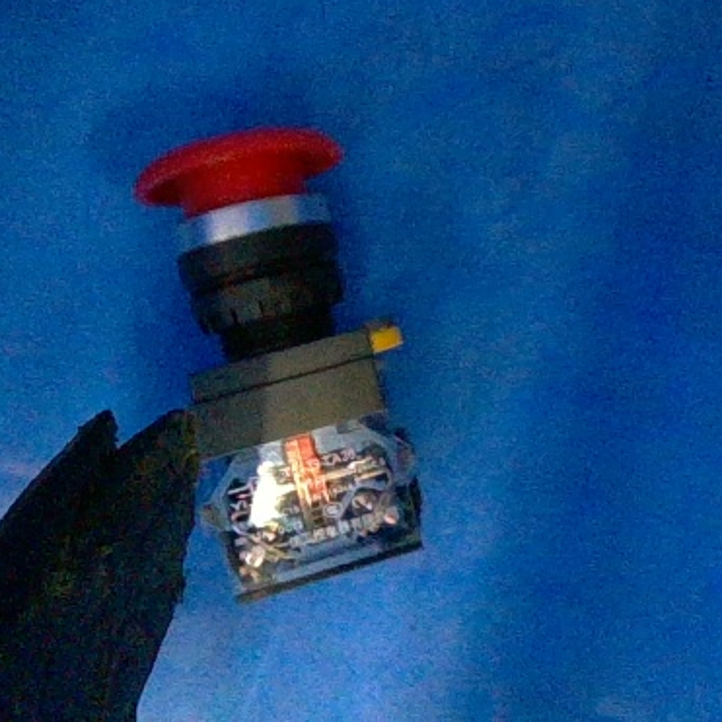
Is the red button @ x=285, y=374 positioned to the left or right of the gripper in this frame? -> left
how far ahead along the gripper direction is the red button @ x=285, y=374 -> 3.4 cm
